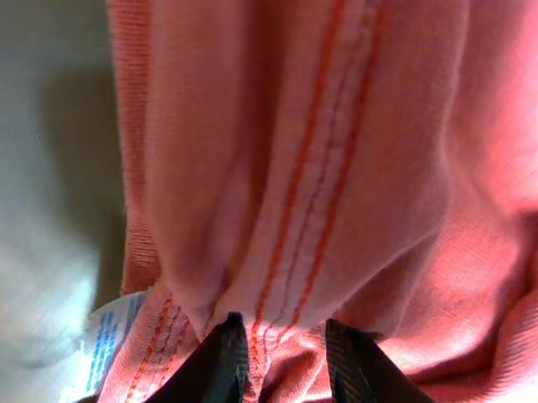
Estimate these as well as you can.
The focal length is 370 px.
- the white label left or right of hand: Left.
